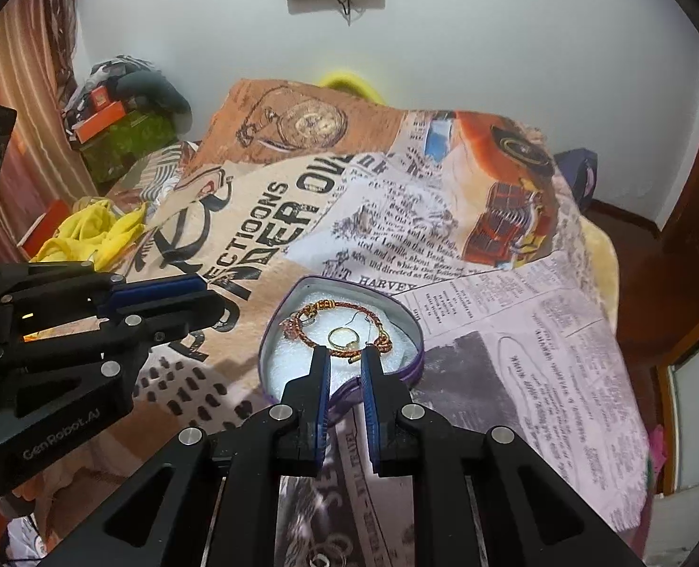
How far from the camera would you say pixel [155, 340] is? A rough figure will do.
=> about 9 centimeters
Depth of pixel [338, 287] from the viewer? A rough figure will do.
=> about 20 centimeters
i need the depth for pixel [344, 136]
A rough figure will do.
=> about 47 centimeters
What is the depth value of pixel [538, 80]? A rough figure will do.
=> about 84 centimeters
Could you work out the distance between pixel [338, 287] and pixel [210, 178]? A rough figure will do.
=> about 38 centimeters
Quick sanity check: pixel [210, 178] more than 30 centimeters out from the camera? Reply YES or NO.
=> YES
